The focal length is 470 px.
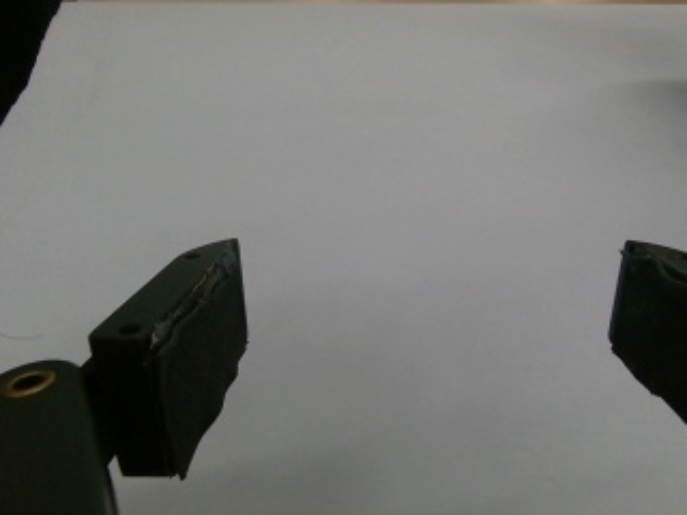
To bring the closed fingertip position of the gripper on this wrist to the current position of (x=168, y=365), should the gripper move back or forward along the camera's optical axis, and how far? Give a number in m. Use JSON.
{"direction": "back", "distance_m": 0.041}

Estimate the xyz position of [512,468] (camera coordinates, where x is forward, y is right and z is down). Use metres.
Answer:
(0.130, 0.049, 0.061)

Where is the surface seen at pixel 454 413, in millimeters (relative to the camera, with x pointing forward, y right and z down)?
(141, 34, 48)

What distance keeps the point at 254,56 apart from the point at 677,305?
0.283 metres

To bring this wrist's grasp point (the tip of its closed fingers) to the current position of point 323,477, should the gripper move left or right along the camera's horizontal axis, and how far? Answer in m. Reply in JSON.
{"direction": "left", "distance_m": 0.025}

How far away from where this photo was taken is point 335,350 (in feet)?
0.510

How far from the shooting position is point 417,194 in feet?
0.694

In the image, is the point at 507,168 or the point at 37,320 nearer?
the point at 37,320

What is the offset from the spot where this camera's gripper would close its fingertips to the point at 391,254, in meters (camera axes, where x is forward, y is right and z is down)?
(0.074, 0.000, -0.009)

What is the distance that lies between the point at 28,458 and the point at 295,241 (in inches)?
5.48

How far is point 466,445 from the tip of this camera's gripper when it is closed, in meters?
0.055

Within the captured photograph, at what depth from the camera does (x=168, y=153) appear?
22.6 centimetres

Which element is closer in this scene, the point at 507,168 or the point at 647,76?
the point at 507,168

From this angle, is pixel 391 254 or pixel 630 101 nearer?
pixel 391 254

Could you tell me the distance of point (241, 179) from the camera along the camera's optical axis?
215 mm

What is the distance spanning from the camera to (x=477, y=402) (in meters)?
0.144

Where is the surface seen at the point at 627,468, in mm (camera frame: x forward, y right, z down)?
(130, 84, 62)

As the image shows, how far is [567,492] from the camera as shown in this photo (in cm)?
12.5

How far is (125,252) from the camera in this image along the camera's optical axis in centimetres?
18.2

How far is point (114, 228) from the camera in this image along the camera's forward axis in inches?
7.52

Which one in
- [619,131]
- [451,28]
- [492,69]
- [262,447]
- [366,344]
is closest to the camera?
[262,447]

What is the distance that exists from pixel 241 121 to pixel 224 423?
0.532 ft

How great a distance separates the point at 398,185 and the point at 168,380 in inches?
6.36

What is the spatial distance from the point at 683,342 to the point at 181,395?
0.084 m

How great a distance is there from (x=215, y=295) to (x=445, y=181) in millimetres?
156

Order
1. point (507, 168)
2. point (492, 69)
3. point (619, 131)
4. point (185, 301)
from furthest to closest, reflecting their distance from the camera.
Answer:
point (492, 69) > point (619, 131) > point (507, 168) > point (185, 301)

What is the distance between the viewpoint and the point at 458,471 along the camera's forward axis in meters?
0.129
